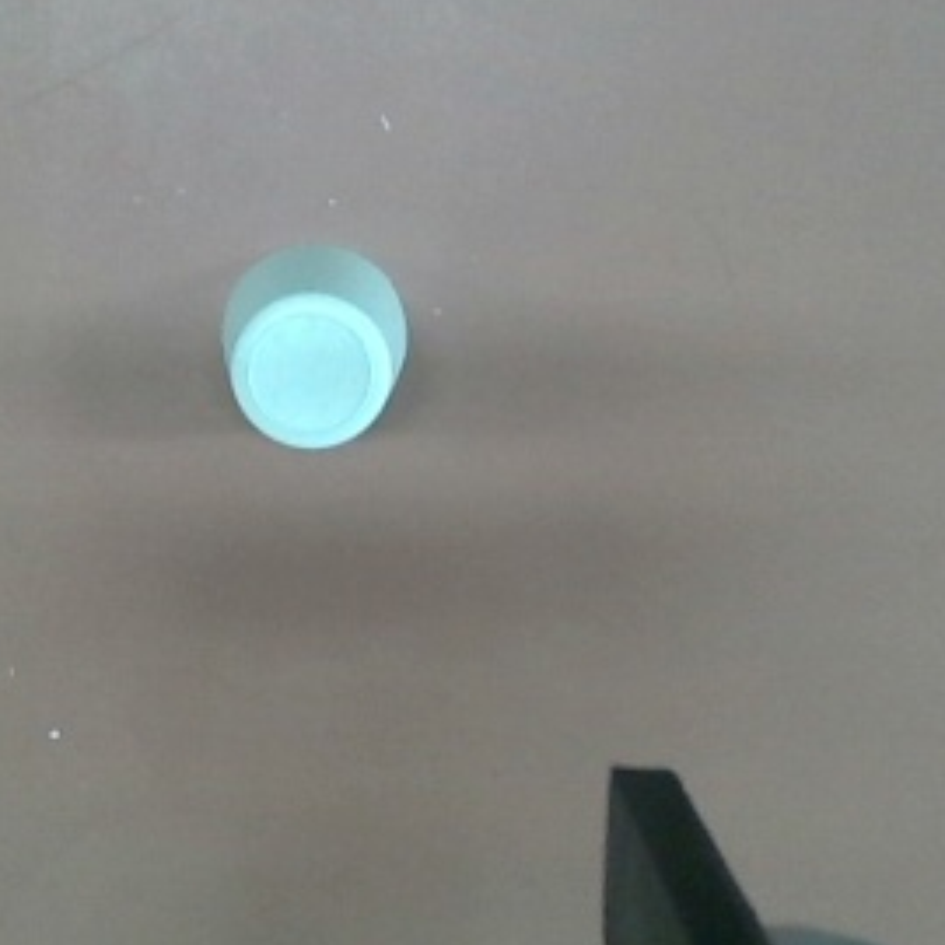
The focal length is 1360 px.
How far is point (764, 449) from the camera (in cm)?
56.4
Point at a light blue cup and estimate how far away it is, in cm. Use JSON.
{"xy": [313, 320], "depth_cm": 47.2}
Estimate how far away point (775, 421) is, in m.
0.56
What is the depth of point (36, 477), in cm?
57.1
